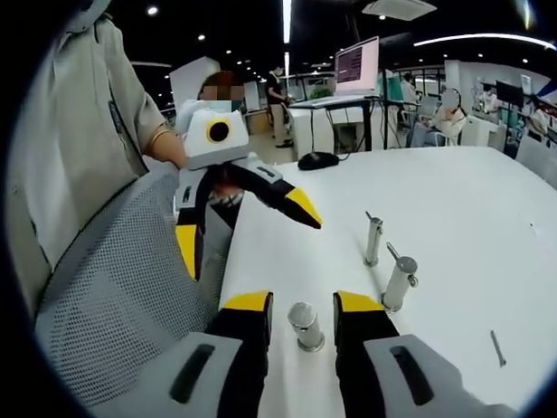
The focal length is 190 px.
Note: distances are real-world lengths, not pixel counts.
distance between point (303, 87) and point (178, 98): 2.998 m.
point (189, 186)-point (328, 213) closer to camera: Point (189, 186).
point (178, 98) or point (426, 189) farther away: Point (178, 98).
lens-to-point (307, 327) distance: 0.104 m.
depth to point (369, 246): 0.189 m.
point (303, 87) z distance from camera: 4.003 m.
